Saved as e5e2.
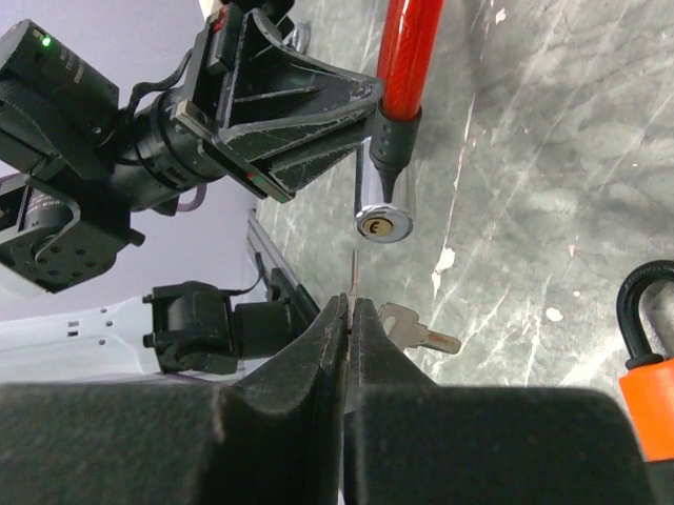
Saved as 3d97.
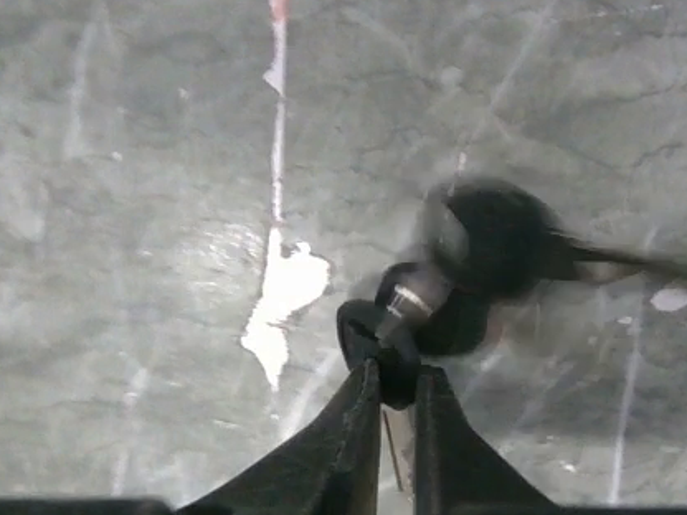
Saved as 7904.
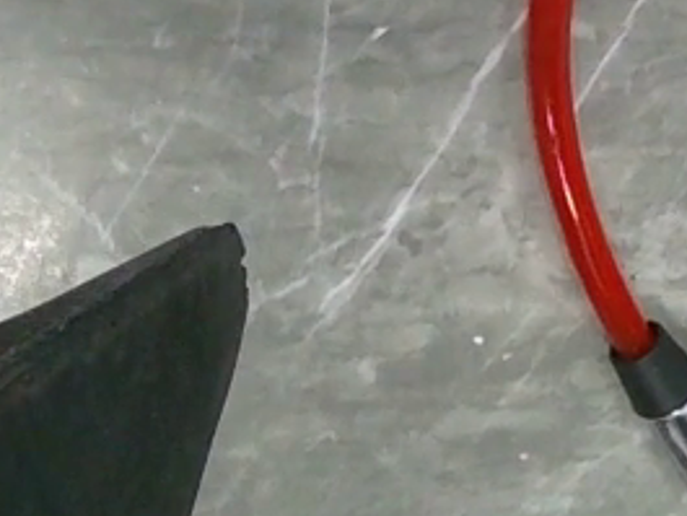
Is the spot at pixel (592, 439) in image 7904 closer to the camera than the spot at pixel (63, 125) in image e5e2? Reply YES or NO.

NO

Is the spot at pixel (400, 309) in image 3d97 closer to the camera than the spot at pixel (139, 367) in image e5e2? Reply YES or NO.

YES

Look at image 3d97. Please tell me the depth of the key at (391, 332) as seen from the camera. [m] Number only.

0.143

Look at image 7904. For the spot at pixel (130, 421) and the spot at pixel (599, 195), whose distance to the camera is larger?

spot at pixel (599, 195)

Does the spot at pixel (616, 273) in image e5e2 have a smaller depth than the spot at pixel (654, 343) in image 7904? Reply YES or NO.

YES

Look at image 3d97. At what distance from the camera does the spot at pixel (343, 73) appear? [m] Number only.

0.140

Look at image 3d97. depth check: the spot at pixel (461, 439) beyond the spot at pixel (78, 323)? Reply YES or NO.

NO

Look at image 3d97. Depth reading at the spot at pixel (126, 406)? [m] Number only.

0.173

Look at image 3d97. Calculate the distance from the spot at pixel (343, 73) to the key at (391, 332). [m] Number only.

0.051

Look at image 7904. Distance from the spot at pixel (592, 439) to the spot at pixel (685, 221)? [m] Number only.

0.078

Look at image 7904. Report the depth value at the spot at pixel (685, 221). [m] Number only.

0.344

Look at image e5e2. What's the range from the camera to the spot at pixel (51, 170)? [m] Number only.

0.274

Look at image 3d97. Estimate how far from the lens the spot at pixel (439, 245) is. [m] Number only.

0.147

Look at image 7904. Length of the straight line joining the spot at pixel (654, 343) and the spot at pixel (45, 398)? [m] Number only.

0.259

